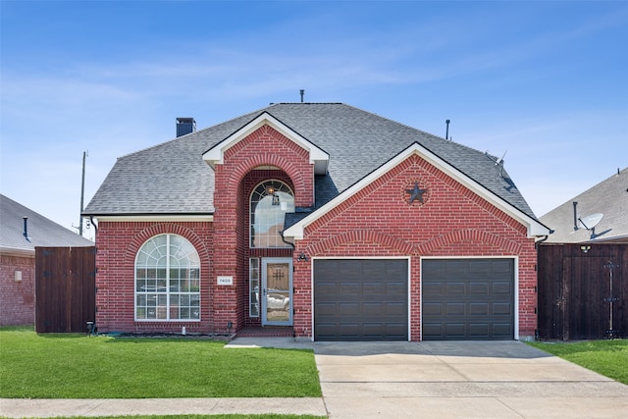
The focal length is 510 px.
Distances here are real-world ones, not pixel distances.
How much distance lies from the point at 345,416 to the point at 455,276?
7.20 metres

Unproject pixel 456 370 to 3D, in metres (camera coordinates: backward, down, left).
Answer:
(-10.25, 3.21, -2.85)

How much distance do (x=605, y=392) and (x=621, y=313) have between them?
20.2 ft

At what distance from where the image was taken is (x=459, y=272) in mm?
13625

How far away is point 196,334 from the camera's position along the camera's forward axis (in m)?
14.7

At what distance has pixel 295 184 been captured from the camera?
14.7m

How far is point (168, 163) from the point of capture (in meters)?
17.5

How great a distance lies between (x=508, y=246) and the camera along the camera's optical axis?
13.5 m

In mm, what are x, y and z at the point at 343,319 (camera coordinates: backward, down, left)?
(-13586, 2904, -791)

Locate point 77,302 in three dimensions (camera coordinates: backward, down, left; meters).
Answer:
(-15.64, 2.84, 7.21)

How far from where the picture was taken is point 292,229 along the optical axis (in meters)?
13.4

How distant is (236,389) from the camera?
8.59 m

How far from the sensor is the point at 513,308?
13562mm

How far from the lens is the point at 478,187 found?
528 inches

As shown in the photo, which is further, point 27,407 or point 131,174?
point 131,174

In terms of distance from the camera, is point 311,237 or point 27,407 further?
point 311,237

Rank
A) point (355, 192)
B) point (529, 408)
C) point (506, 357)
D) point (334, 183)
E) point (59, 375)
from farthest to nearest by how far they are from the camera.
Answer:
point (334, 183) → point (355, 192) → point (506, 357) → point (59, 375) → point (529, 408)

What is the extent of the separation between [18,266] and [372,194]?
48.4 feet

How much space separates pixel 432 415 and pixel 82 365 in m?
7.10

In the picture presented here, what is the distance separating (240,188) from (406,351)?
7070 millimetres

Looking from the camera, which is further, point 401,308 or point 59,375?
point 401,308

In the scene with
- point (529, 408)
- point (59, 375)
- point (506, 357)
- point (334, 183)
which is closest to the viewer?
point (529, 408)

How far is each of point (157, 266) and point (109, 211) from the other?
7.02 feet
